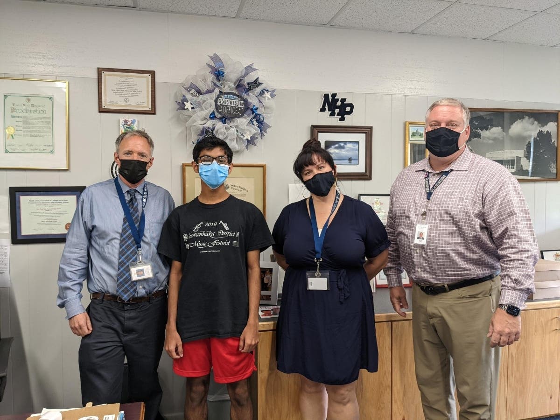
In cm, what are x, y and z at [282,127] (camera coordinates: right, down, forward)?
(1, -52, 258)

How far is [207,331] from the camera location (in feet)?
5.75

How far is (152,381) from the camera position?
1.88 meters

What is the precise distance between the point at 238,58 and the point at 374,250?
1.48m

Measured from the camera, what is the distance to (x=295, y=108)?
8.50 ft

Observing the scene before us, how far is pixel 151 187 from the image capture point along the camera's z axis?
1.96m

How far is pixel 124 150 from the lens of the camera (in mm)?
1806

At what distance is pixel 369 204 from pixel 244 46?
1286 mm

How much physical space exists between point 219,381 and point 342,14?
213 cm

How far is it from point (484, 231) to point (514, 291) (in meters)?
0.26

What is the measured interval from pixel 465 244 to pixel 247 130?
4.46ft

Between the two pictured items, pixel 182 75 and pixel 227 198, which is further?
pixel 182 75

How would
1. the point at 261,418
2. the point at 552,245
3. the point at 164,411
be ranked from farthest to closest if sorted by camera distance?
the point at 552,245
the point at 164,411
the point at 261,418

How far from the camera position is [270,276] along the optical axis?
2443 millimetres

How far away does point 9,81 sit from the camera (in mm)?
2211

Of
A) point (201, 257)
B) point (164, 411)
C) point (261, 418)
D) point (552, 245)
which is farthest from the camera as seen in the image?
point (552, 245)

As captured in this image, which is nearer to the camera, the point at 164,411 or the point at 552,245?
the point at 164,411

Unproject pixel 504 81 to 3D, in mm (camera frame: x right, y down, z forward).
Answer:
(1610, -921, 2914)

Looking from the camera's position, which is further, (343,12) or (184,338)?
(343,12)

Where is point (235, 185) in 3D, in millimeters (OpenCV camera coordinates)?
(-274, -148, 2504)

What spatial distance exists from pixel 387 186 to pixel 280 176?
75cm

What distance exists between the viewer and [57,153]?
2.29 metres

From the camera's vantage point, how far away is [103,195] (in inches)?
72.1
